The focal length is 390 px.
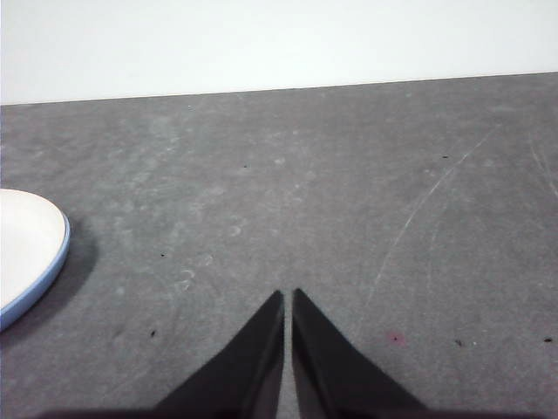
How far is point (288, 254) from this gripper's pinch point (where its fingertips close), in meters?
0.198

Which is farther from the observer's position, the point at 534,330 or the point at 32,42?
the point at 32,42

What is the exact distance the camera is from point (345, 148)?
1.568ft

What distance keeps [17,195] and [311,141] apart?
32.2 centimetres

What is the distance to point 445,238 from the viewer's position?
1.065ft

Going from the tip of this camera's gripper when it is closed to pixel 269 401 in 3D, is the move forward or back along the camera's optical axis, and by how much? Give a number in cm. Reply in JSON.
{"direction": "back", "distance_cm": 2.9}

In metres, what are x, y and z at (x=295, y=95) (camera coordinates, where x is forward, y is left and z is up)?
(0.659, -0.015, 0.189)

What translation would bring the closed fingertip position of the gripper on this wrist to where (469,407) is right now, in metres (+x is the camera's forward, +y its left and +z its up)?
(0.086, -0.096, -0.076)

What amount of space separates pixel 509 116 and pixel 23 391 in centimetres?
58.1

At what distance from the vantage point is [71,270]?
324 millimetres

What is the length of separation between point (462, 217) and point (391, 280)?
106mm

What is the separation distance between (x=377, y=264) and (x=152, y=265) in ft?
0.589

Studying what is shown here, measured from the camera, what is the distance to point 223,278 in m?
0.302

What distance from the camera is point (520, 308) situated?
0.260 meters

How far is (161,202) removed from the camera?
40.3 cm

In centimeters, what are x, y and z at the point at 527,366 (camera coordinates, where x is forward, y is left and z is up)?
(22.6, -13.8, -9.1)

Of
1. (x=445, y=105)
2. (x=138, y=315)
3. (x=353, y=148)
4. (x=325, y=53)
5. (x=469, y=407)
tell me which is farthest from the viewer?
(x=325, y=53)

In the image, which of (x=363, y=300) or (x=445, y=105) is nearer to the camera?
(x=363, y=300)

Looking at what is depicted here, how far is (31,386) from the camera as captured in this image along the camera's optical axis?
235 millimetres

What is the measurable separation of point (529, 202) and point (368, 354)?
0.228 metres

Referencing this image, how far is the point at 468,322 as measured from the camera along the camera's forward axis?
0.834 feet

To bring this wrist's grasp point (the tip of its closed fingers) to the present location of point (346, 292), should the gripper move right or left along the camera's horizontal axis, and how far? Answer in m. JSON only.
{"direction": "right", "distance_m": 0.042}

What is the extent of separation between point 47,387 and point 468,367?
248 mm

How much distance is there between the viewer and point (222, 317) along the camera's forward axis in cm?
26.9

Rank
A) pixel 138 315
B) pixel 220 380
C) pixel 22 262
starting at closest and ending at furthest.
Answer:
pixel 220 380 < pixel 138 315 < pixel 22 262

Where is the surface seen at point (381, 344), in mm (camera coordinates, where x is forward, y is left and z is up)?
(245, -59, -84)

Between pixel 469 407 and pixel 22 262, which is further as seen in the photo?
pixel 22 262
